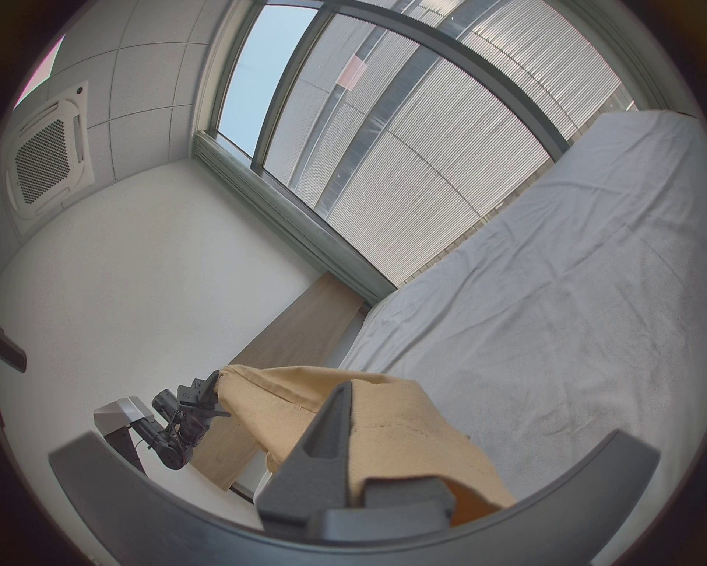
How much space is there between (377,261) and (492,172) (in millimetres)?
969

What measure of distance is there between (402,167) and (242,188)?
1320mm

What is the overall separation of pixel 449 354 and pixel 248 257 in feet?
4.643

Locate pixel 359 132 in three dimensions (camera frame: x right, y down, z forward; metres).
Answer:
(0.040, -0.959, 1.021)

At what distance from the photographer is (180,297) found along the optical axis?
0.918 m

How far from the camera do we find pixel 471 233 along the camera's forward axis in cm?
102.6

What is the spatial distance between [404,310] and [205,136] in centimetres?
242.4

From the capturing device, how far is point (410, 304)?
3.169 ft

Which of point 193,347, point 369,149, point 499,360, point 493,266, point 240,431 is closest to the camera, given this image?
point 499,360

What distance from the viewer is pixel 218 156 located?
134.0 cm

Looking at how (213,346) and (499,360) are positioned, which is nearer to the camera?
(499,360)

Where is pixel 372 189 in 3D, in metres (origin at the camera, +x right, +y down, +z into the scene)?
(0.132, -0.621, 1.190)

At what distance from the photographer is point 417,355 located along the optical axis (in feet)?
1.896

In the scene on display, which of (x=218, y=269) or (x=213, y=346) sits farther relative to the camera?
(x=218, y=269)

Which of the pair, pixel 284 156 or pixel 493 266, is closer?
pixel 493 266

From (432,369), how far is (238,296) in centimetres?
117.7

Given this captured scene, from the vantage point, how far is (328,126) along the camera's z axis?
1.079 m

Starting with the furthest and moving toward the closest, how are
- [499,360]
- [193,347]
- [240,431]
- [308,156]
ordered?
1. [308,156]
2. [193,347]
3. [240,431]
4. [499,360]

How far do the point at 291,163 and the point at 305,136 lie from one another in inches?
10.08

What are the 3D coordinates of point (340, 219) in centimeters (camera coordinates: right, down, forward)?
(-9.4, -48.8, 143.0)

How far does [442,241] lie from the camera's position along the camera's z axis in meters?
1.144

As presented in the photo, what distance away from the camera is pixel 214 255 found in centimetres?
118.2

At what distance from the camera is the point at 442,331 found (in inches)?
22.07
